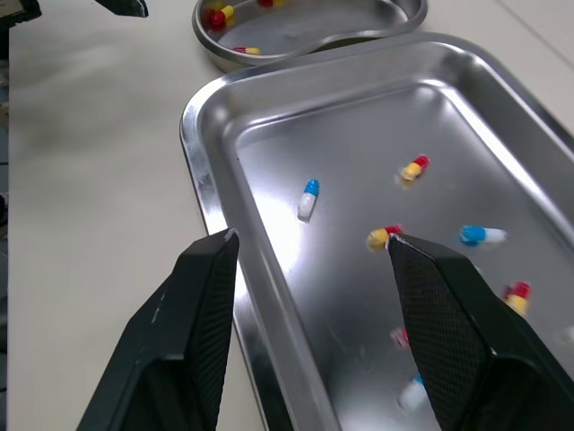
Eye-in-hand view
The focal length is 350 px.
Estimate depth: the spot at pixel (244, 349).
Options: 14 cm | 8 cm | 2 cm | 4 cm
14 cm
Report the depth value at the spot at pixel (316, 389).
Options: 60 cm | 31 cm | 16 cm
16 cm
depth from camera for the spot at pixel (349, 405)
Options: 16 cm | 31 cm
16 cm
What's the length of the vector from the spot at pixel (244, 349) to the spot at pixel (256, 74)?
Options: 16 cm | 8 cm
16 cm
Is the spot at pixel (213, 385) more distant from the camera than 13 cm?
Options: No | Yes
No
